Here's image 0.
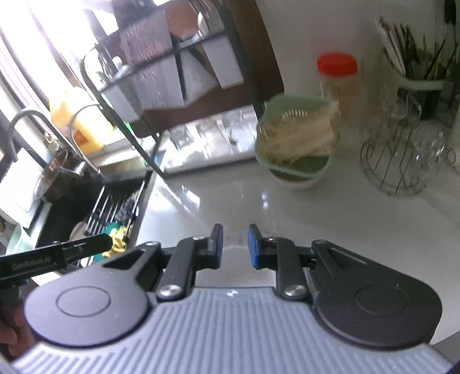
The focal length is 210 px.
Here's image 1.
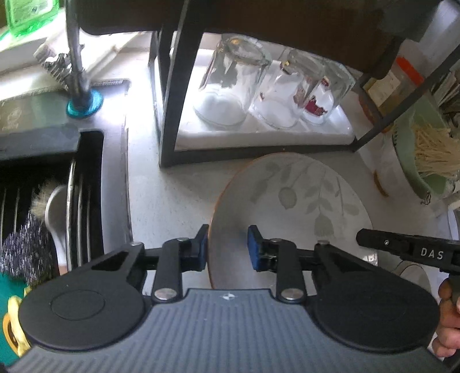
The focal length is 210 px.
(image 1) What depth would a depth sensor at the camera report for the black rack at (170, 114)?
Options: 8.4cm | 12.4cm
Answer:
12.4cm
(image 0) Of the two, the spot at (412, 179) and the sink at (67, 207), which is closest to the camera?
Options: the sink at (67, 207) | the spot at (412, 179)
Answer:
the spot at (412, 179)
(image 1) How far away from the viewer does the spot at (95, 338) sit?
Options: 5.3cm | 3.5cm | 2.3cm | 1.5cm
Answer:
3.5cm
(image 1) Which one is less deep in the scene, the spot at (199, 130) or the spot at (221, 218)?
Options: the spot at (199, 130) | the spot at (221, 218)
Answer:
the spot at (221, 218)
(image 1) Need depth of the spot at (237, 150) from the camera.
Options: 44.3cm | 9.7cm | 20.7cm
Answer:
20.7cm
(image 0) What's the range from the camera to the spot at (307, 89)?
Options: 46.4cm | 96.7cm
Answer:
46.4cm
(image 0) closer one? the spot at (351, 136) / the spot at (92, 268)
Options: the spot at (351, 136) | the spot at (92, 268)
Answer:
the spot at (92, 268)
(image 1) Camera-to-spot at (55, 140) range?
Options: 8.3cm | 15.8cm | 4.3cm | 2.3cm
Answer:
15.8cm
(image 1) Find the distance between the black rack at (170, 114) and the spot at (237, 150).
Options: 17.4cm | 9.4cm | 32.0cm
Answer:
9.4cm
